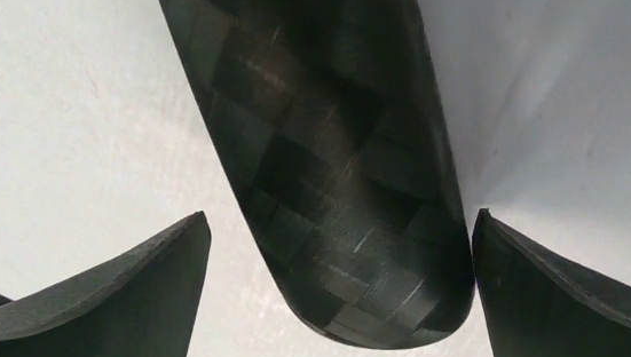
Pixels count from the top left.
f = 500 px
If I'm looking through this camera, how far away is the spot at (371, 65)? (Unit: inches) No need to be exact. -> The depth is 4 inches.
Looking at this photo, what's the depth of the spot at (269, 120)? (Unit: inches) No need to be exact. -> I'd say 5 inches.
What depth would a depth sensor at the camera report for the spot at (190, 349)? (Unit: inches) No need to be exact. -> It's about 9 inches away.
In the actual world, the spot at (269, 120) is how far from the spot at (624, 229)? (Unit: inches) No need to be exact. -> It's about 5 inches.
